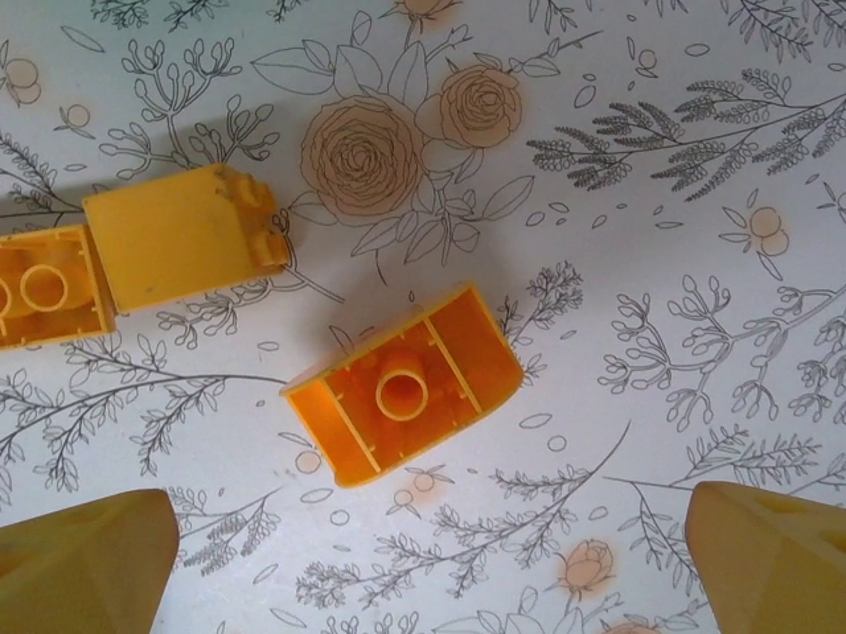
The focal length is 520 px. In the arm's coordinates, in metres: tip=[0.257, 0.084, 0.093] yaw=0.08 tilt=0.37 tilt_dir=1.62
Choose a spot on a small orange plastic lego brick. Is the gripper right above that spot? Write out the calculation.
Small orange plastic lego brick: at (421, 379)
Spot straight below the gripper: (429, 443)
Offset right in the image ≈ -0.002 m
Offset up in the image ≈ 0.017 m
Image right, in the arm's axes = (cos(yaw), sin(yaw)) = (cos(0.08), sin(0.08)) = (0.997, 0.080)
Image up, in the arm's axes = (-sin(yaw), cos(yaw)) = (-0.080, 0.997)
Move = offset right × image right + offset up × image up = -0.002 × (0.997, 0.080) + 0.017 × (-0.080, 0.997) = (-0.003, 0.017) m
New position = tip + move = (0.257, 0.084) + (-0.003, 0.017) = (0.254, 0.101) m
Distance to move = √((-0.003)² + 0.017²) = 0.017 m
Lined up (within 0.02 m)? 0.017 < 0.02, so yes
